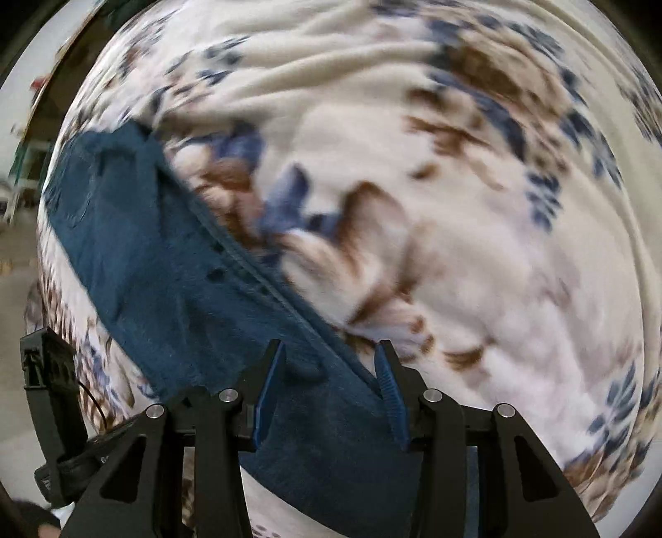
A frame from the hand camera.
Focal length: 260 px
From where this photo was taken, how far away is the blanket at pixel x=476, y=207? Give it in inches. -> about 4.1 in
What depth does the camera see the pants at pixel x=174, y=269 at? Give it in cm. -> about 16.3 cm
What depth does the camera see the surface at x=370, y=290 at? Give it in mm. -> about 120 mm
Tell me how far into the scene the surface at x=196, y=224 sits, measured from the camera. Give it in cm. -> about 15.5 cm
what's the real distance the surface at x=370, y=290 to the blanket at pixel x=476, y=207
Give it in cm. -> about 6.7 cm
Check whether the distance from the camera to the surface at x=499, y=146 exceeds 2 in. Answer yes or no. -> yes
